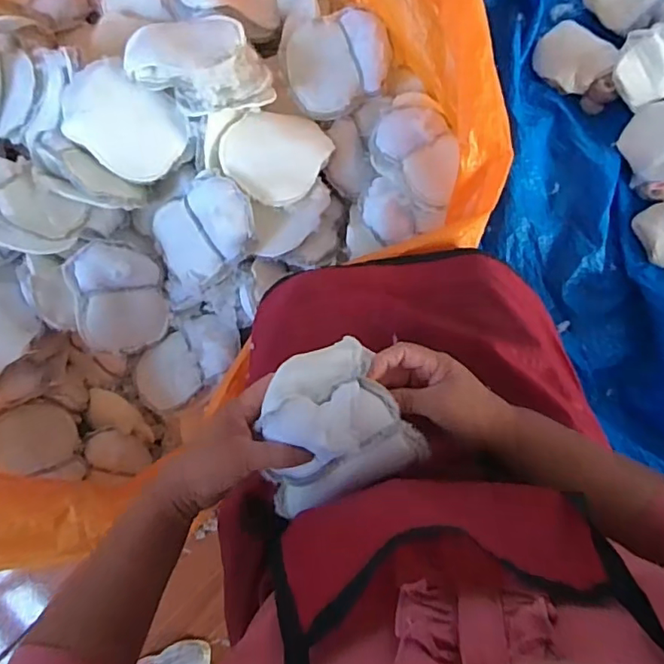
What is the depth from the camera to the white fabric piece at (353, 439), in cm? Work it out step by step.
Edge pixels: (273, 503), (425, 437)
Physical span across the line of sight: about 13.9 cm
Span in the image = sqrt((425 - 273)^2 + (503 - 437)^2) = 166 px
Focal length: about 530 px
Distance = focal length * physical span / span in the image = 530 * 13.9 / 166 = 44.4 cm
